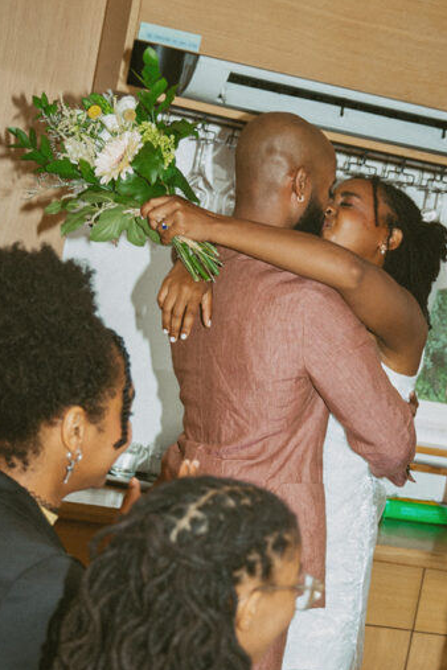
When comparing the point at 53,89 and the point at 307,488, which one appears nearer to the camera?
the point at 307,488

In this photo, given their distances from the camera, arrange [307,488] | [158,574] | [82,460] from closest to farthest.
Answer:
[158,574] → [82,460] → [307,488]

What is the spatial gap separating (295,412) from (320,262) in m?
0.27

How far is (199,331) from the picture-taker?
2083 millimetres

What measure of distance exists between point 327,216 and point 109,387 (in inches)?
31.0

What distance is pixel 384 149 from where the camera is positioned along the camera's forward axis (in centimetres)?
317

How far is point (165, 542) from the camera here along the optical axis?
3.90ft

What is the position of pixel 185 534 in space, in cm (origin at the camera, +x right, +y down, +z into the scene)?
(-4, 21, 120)

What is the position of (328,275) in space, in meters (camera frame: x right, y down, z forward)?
(0.17, -0.10, 1.96)

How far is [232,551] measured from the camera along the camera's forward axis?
3.98 feet

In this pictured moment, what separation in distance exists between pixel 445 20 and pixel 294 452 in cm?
163

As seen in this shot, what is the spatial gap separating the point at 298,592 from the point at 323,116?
2.11 m

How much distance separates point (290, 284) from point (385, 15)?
1438mm

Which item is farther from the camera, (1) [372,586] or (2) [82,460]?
(1) [372,586]

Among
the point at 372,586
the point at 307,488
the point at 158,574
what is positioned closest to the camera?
the point at 158,574

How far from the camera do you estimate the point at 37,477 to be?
1.59m

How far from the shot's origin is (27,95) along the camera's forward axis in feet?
10.5

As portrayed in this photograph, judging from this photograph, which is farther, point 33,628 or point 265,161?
point 265,161

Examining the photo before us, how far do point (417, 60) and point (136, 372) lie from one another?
3.90ft

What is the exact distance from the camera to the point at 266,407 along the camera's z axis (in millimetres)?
1988

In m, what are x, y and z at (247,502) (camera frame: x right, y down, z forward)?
(0.03, 0.18, 1.24)

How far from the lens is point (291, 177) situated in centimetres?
205

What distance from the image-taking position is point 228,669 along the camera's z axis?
122cm
